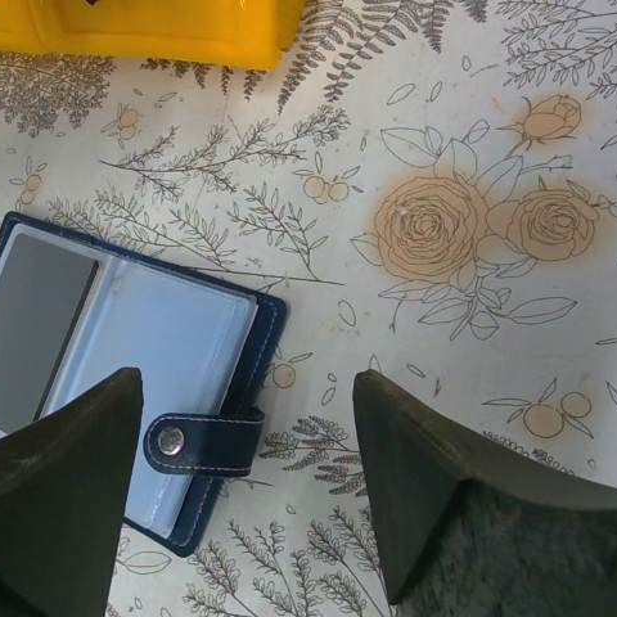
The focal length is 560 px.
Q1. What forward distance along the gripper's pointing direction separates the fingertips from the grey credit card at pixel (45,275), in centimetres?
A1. 9.5cm

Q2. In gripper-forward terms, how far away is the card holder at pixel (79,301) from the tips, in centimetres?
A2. 7.9cm

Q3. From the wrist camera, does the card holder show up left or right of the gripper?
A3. Left

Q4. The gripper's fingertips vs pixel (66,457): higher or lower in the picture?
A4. Higher

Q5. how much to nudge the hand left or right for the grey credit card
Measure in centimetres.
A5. Left 9.3cm

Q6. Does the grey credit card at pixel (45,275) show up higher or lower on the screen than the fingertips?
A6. Higher

